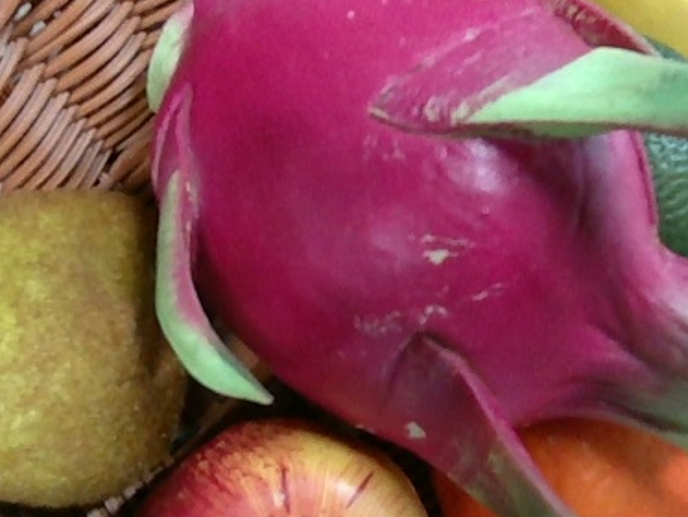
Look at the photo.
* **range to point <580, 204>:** 0.126m.
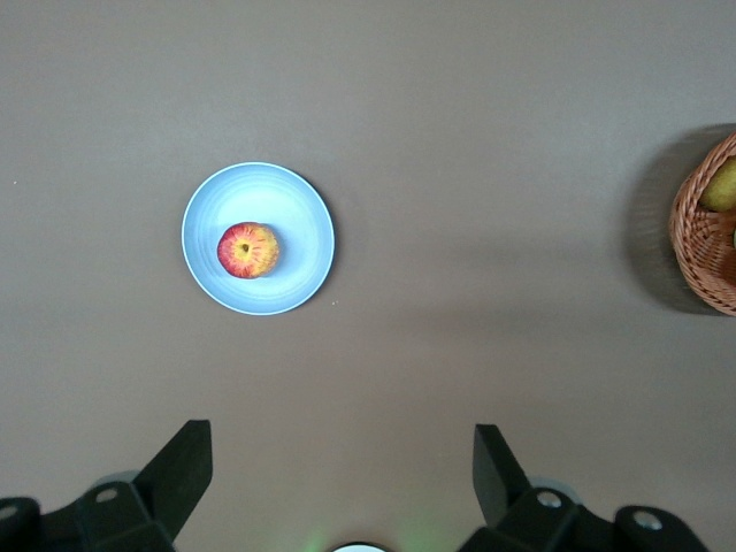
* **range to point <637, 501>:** 0.656m.
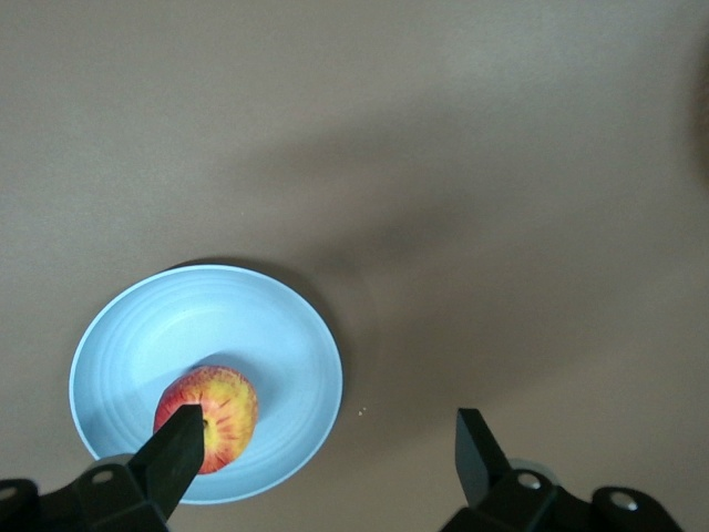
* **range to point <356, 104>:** 0.329m.
